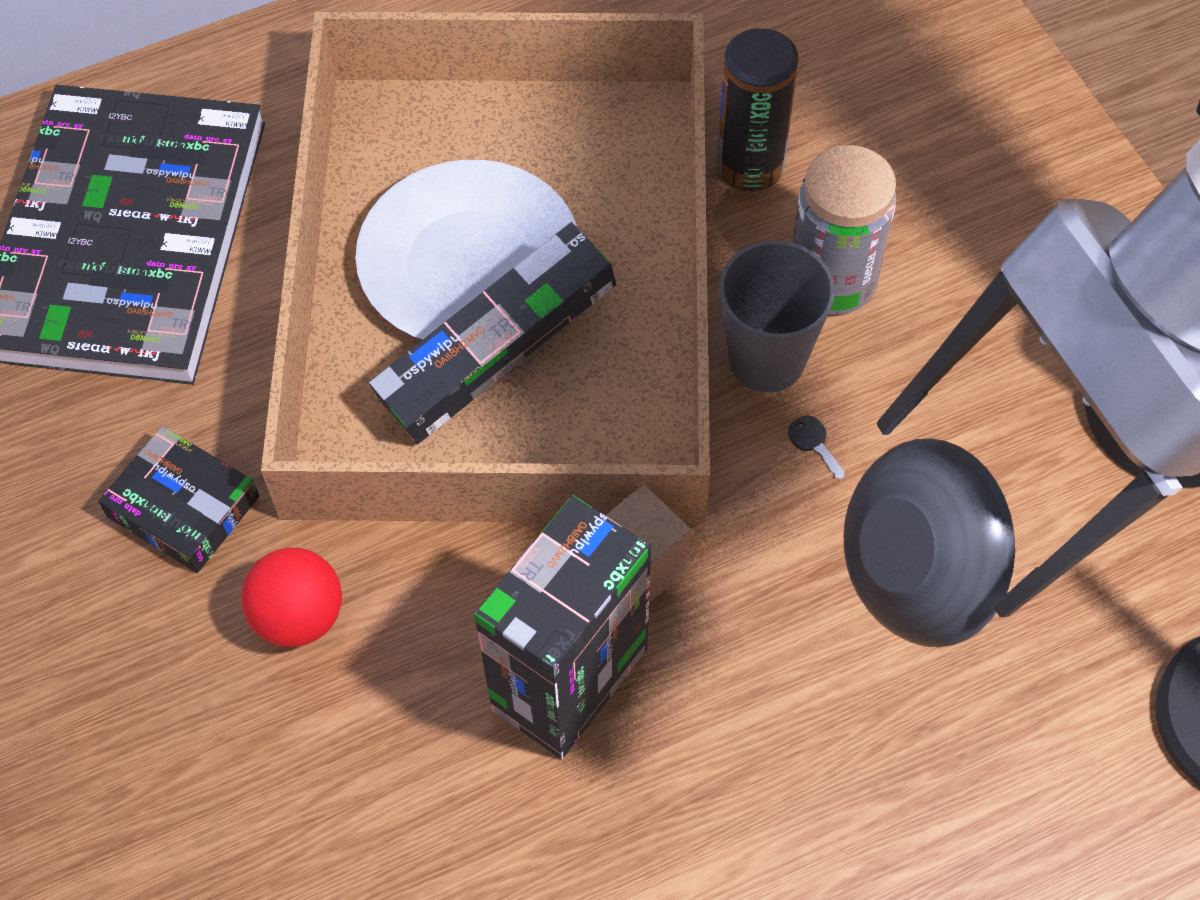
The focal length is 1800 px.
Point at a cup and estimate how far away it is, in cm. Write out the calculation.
Position in the image: (777, 305)
Opposite edges: (737, 378), (797, 244)
Apparent size = sqrt((797 - 737)**2 + (378 - 244)**2) = 147 px
True size ~ 10.7 cm
Depth = focal length * true size / apparent size = 1800 * 10.7 / 147 = 131.0 cm
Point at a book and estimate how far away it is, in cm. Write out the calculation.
Position in the image: (124, 232)
Opposite edges: (15, 202), (227, 260)
Apparent size = sqrt((227 - 15)**2 + (260 - 202)**2) = 220 px
True size ~ 17.1 cm
Depth = focal length * true size / apparent size = 1800 * 17.1 / 220 = 139.9 cm
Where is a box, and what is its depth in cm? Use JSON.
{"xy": [566, 625], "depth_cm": 105.1}
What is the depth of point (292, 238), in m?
1.292
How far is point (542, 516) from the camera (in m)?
1.259
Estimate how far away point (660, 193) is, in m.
1.396
